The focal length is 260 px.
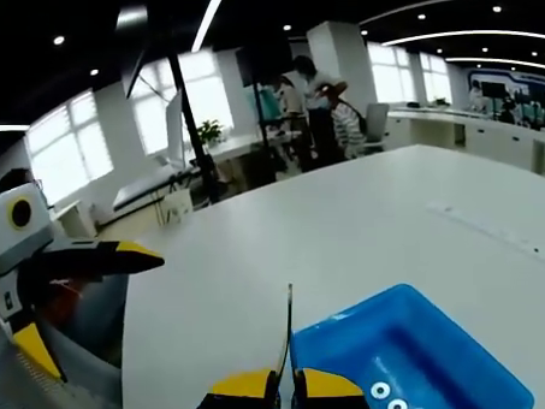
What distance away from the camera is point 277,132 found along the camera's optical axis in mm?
2287

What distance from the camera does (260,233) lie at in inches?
18.95

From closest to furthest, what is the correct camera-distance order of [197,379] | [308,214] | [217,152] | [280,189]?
[197,379] → [308,214] → [280,189] → [217,152]

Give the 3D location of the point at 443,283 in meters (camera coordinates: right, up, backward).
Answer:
(0.210, -0.088, -0.249)

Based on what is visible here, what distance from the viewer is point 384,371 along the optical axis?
0.169 metres

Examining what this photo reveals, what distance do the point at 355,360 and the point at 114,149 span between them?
437.1 cm

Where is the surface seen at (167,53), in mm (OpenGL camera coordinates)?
(-366, 550, -732)

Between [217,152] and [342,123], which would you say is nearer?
[342,123]

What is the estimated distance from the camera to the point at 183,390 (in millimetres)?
192

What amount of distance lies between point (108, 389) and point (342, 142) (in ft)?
6.887

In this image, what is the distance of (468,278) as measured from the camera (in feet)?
0.795

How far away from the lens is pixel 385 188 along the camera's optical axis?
0.569 meters

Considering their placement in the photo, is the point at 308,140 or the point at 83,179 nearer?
the point at 308,140

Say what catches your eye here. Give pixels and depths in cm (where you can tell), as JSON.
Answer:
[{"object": "container", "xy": [467, 373], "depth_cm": 11.8}, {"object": "tweezers", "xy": [289, 329]}]

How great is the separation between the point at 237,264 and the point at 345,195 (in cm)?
31.0

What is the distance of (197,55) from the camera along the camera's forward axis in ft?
11.988

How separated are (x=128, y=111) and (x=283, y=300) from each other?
4.276 m

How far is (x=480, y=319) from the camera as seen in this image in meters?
0.182
